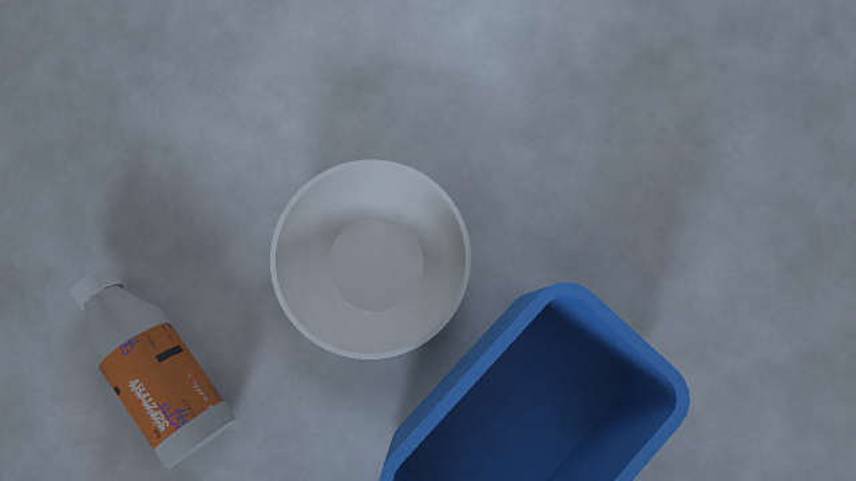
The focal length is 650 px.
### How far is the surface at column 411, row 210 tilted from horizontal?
52°

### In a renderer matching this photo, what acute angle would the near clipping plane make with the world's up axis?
83°

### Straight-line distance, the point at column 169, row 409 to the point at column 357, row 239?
16.8 centimeters

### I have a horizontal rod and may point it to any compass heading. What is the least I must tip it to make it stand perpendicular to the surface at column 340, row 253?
90°

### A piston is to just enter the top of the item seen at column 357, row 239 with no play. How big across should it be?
12.6 centimeters

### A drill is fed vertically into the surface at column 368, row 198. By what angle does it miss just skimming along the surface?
38°

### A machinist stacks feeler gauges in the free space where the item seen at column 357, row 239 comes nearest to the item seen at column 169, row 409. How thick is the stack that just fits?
7.3 centimeters

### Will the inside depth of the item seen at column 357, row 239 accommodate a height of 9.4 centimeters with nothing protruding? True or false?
false

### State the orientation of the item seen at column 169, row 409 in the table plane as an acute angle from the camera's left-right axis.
53°

